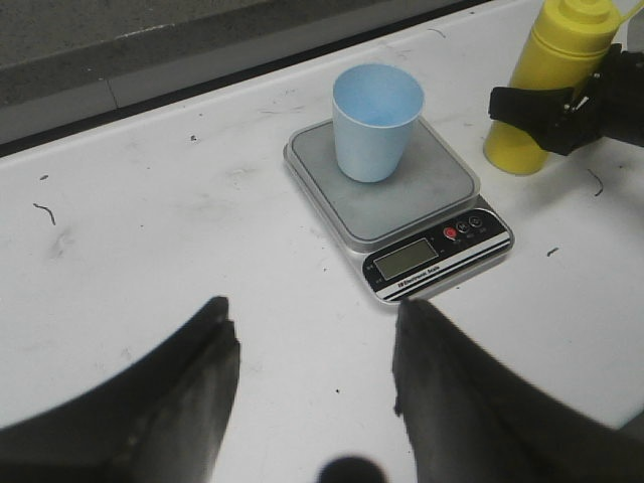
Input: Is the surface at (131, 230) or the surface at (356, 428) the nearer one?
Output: surface at (356, 428)
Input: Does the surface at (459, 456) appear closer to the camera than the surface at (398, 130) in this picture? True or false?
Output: True.
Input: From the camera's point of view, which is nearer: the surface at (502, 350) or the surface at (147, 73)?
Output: surface at (502, 350)
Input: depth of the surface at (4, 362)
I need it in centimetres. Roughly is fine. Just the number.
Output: 38
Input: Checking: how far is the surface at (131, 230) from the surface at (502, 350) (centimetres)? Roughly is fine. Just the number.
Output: 34
